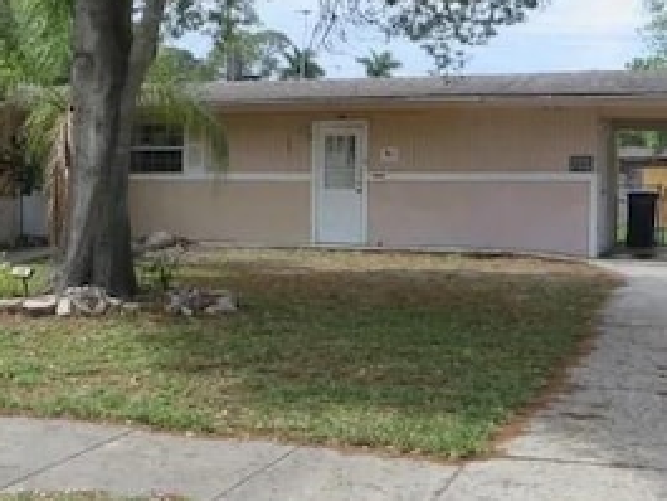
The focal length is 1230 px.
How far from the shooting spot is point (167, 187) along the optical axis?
2251 cm

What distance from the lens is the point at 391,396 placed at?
800 cm

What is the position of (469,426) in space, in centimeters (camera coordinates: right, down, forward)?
(77, 101, 717)

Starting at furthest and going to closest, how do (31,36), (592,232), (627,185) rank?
1. (627,185)
2. (592,232)
3. (31,36)

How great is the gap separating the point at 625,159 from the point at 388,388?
3071 centimetres

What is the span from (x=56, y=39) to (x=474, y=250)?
8.17 m

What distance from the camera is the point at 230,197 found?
72.6 ft

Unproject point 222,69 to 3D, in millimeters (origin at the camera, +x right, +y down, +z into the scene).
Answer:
(-2422, -3952, 26738)

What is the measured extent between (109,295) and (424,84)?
32.5 ft

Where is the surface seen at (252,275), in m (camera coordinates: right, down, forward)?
(-1.06, 0.33, 16.06)

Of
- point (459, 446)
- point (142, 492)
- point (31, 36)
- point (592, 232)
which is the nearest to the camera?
point (142, 492)

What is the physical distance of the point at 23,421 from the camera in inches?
280

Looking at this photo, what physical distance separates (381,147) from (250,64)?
591 inches

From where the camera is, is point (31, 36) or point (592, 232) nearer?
point (31, 36)

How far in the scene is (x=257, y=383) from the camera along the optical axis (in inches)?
328

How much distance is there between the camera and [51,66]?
1615 cm

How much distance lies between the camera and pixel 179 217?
73.5ft

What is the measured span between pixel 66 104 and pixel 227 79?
11.3 m

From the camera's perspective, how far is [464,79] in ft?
69.5

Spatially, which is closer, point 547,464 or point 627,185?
point 547,464

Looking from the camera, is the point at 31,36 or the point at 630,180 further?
the point at 630,180

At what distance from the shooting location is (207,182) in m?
22.3

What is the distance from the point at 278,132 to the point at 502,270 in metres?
5.82
